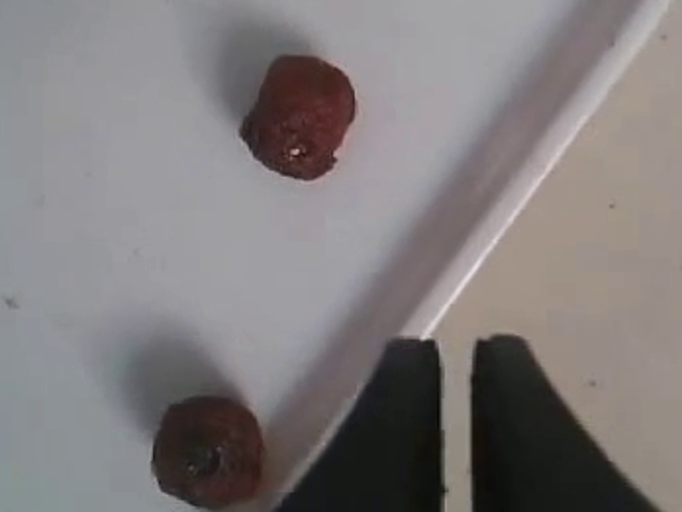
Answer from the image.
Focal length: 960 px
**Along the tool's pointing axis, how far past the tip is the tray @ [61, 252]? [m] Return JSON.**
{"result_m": 0.122}

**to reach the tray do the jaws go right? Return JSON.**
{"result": false}

